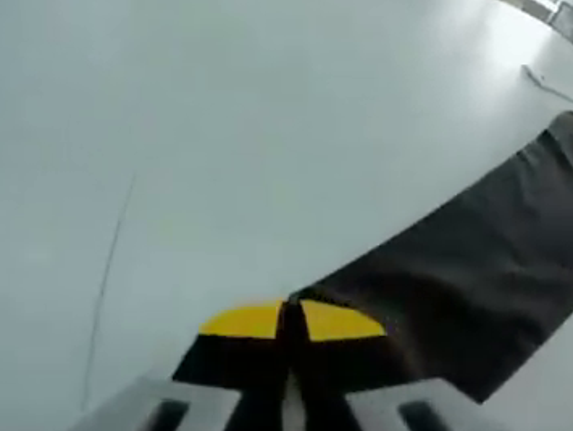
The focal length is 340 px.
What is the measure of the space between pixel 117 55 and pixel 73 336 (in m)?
0.22

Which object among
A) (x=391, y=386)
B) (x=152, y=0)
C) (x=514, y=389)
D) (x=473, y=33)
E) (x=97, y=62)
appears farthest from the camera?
(x=473, y=33)

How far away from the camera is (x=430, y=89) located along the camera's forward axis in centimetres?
27.0

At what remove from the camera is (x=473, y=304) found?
0.15 metres

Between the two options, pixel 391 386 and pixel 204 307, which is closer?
pixel 391 386

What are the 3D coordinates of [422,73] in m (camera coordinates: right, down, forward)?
(0.131, -0.131, 0.285)

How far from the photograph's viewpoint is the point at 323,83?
9.62 inches

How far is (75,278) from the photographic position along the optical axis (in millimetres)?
128

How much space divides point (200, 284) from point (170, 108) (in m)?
0.12

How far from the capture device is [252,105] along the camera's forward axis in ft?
0.72

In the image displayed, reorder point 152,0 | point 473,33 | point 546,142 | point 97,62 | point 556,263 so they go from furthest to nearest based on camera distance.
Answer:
point 473,33 > point 152,0 > point 546,142 > point 97,62 > point 556,263

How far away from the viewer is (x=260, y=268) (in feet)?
0.51

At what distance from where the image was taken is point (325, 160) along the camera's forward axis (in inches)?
7.95

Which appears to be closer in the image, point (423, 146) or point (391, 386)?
point (391, 386)

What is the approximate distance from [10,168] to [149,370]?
0.14m

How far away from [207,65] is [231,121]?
0.07 m

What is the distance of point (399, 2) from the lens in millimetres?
412

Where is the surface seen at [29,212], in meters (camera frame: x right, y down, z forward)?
(-0.133, 0.004, 0.140)

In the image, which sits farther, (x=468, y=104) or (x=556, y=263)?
(x=468, y=104)

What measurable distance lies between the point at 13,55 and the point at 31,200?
196 millimetres

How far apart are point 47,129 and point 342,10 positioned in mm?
334

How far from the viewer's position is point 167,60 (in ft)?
0.76

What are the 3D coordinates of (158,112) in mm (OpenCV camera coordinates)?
(-83, -65, 202)
